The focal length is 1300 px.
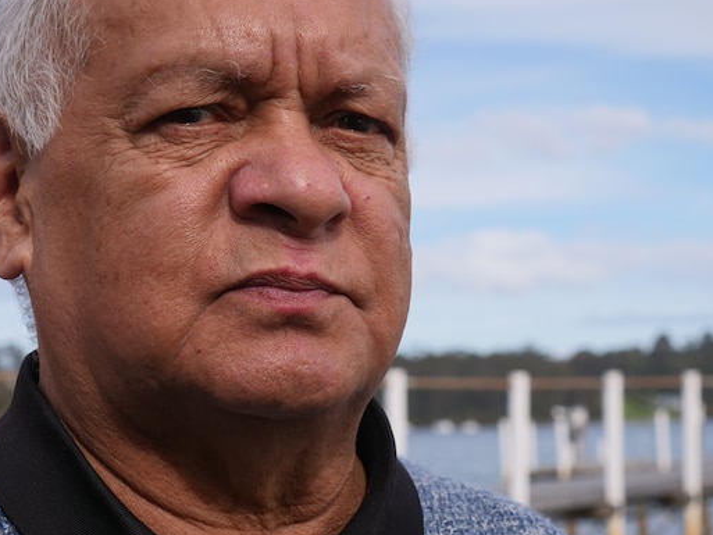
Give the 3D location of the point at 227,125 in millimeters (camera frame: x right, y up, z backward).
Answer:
(-137, 150, -1381)

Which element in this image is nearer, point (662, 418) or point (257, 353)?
point (257, 353)

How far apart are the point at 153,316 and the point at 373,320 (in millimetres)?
246

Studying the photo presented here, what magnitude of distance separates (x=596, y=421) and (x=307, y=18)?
47.7 metres

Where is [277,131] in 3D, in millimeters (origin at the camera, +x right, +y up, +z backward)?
(-84, 144, -1377)

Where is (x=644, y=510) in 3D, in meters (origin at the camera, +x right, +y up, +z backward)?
(4.25, -3.60, -19.32)

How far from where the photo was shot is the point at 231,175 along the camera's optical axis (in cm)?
135

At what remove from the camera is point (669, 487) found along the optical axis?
63.4ft

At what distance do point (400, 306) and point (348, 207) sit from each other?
0.50 ft

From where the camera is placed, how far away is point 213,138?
137cm

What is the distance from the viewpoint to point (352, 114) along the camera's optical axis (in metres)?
1.47

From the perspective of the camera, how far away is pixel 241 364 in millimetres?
1313

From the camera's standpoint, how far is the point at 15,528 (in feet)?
4.63

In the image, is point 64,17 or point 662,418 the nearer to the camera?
point 64,17

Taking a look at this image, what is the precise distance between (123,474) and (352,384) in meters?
0.28

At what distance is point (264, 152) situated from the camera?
1.36 meters

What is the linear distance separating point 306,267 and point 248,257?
61mm

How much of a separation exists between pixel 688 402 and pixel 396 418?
32.2 ft

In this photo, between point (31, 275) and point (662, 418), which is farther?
point (662, 418)

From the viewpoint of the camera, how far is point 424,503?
176cm

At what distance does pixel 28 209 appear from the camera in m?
1.46
